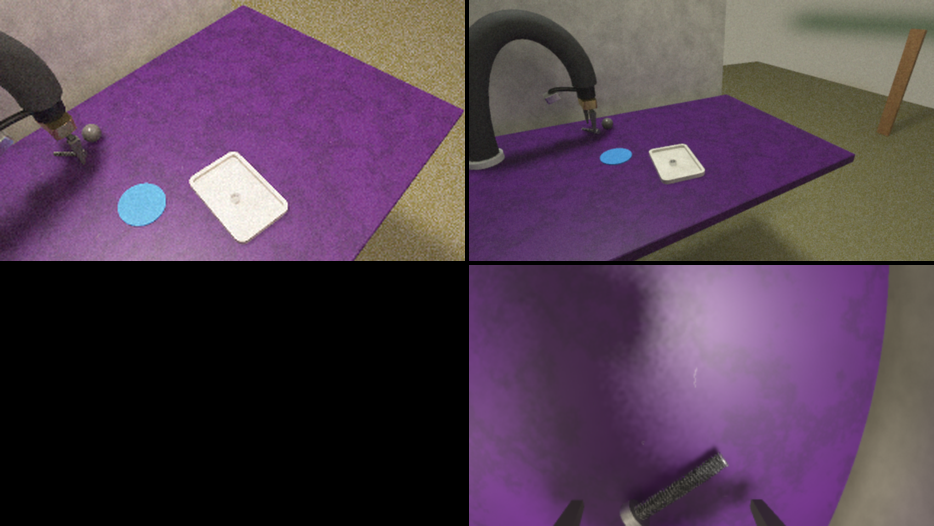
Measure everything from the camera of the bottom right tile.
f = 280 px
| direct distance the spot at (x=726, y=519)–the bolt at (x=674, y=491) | 5.1 centimetres |
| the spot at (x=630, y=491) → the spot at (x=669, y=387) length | 6.6 centimetres |
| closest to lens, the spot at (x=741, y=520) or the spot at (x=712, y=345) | The spot at (x=712, y=345) |
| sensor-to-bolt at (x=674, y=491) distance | 14.4 centimetres |
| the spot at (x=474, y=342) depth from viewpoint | 11.7 centimetres |
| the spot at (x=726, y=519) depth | 17.2 centimetres |
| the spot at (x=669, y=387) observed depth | 14.3 centimetres |
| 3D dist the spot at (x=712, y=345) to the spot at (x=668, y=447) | 5.9 centimetres |
